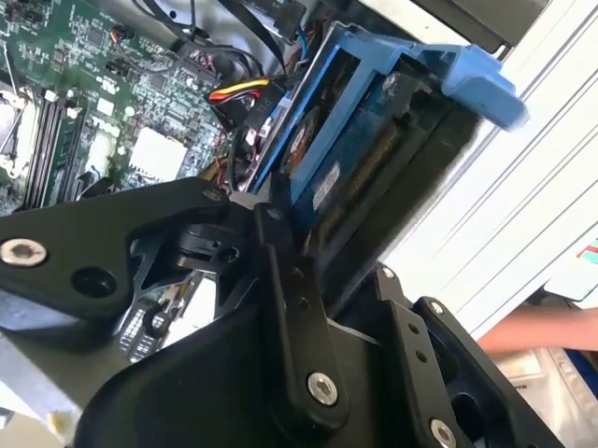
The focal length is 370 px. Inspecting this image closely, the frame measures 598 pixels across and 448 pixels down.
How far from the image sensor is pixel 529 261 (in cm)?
42.1

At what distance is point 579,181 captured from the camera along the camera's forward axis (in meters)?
0.370

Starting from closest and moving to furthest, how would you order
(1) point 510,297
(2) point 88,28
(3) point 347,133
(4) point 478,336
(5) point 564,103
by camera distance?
(3) point 347,133, (2) point 88,28, (5) point 564,103, (1) point 510,297, (4) point 478,336

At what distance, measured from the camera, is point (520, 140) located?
1.166ft

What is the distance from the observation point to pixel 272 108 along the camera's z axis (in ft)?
0.544

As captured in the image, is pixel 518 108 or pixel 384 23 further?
pixel 384 23

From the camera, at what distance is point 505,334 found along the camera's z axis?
0.608 m

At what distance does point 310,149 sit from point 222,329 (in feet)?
0.289

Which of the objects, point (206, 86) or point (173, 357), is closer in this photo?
point (173, 357)

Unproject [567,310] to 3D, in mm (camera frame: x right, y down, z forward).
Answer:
(439, 142, 596)

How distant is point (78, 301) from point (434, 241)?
0.400 meters

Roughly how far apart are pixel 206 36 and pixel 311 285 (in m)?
0.283

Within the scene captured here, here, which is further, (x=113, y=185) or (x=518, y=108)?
(x=113, y=185)

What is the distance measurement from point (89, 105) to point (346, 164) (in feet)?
1.031

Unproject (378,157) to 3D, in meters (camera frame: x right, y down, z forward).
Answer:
(0.022, -0.018, 0.101)

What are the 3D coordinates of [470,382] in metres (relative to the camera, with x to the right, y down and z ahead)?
(0.044, 0.041, 0.095)

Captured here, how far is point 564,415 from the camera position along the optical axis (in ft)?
1.983

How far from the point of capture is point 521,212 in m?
0.390

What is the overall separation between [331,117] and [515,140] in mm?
297

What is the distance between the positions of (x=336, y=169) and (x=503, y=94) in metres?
0.051

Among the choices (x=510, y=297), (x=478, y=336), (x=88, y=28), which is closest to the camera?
(x=88, y=28)

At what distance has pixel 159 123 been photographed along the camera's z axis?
0.339 meters

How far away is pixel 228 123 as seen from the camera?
19.9 centimetres
